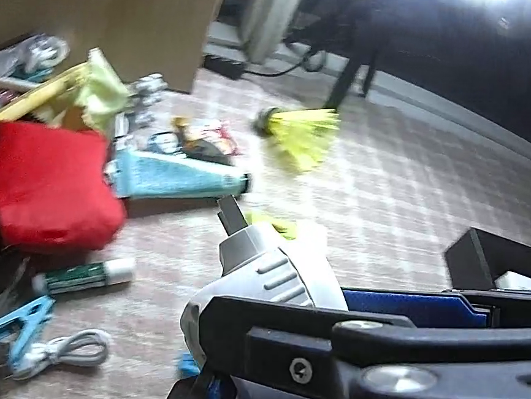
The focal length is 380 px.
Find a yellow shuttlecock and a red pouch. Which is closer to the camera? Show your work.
Yellow shuttlecock: pixel (302, 132), depth ≈ 35.8 cm
Red pouch: pixel (48, 189), depth ≈ 19.8 cm
Compare the depths: 19.8 < 35.8
Answer: red pouch
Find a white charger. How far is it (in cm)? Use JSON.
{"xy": [269, 269], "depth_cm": 11.3}
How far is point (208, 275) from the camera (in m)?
0.264
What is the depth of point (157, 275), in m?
0.247
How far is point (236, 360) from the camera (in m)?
0.088
